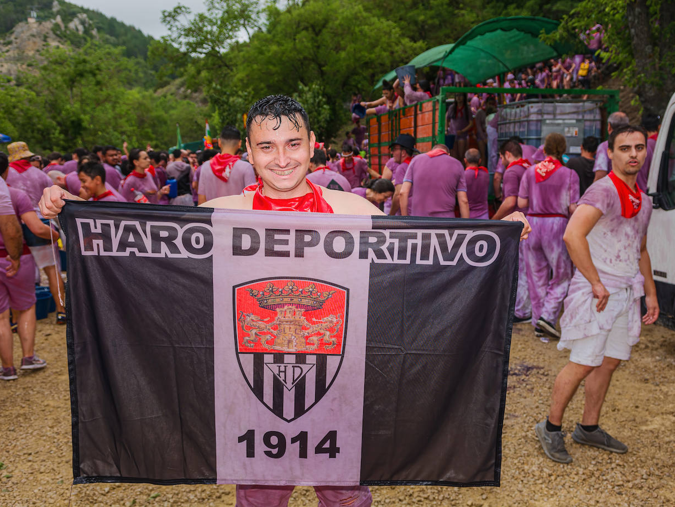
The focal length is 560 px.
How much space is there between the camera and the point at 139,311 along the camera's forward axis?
2.33 meters

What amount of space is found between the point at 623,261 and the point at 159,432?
2.94 m

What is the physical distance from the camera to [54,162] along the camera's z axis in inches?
499

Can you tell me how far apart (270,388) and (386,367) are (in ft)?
1.59

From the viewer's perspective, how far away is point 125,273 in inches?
91.1

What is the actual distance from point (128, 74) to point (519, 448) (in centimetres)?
7482

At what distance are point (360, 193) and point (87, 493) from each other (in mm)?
5481

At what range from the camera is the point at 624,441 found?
4060 millimetres

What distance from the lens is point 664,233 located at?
17.5ft

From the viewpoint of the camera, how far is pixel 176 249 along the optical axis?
90.5 inches

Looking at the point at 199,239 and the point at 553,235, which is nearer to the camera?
the point at 199,239

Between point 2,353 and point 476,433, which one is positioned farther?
point 2,353

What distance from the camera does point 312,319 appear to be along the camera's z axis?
227 cm

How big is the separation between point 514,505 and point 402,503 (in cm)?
67

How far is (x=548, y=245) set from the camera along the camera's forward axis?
255 inches

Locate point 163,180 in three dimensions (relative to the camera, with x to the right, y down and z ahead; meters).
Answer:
(-3.46, -1.46, 11.33)

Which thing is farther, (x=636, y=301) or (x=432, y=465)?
(x=636, y=301)

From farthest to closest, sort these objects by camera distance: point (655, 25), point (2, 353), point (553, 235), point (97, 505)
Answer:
1. point (655, 25)
2. point (553, 235)
3. point (2, 353)
4. point (97, 505)

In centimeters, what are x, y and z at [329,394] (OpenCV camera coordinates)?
(-3, 58, 232)

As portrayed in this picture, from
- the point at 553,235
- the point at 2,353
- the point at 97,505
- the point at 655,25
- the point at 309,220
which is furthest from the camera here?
the point at 655,25

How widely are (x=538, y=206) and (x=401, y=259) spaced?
187 inches

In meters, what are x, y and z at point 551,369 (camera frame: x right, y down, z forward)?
(2.09, 1.13, 5.45)
